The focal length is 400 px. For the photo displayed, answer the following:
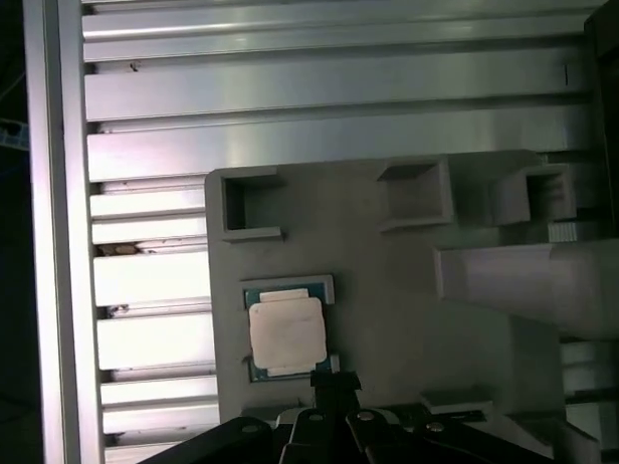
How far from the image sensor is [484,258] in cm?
18.7

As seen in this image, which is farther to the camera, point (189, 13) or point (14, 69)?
point (14, 69)

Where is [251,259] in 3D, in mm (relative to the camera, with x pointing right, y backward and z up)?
(-36, -248, -17)

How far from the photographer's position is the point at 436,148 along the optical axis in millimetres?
261

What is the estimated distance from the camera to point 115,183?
257 mm

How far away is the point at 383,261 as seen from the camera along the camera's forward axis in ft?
0.820

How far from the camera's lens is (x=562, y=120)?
0.870 feet

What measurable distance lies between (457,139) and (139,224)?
0.705ft

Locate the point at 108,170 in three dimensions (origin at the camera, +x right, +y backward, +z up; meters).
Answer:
(-0.130, -0.255, 0.040)

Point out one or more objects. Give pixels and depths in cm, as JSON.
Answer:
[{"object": "grey plate", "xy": [391, 292], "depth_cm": 24.9}, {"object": "cpu", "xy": [285, 332], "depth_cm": 23.1}]

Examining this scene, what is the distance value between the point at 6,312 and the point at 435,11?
122.0 cm

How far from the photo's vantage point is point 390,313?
0.249 m

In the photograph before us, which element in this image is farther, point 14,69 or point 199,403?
point 14,69

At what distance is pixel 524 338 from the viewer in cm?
25.1

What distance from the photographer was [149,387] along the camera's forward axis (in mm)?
249

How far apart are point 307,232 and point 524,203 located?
12.4 cm

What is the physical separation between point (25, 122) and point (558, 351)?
1268 millimetres

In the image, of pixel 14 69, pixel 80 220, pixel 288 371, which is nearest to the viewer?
pixel 288 371
